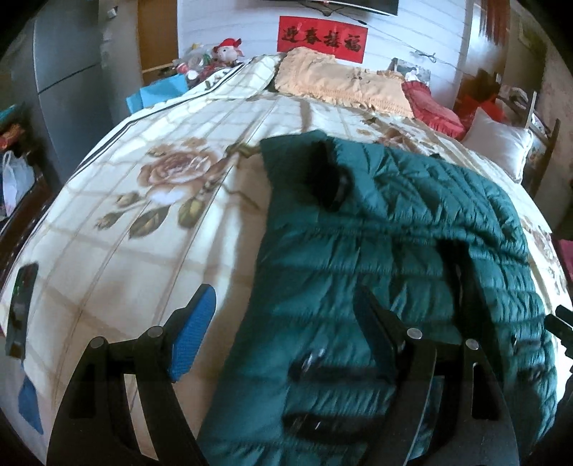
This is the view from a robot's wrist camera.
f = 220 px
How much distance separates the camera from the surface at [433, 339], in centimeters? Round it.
14 centimeters.
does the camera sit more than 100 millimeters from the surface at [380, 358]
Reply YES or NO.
NO.
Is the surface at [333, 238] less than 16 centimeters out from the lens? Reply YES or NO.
NO.
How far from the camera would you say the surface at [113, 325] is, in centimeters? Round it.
16 centimeters.
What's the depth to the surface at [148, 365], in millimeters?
53 millimeters.
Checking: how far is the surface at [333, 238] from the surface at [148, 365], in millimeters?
182 millimeters.
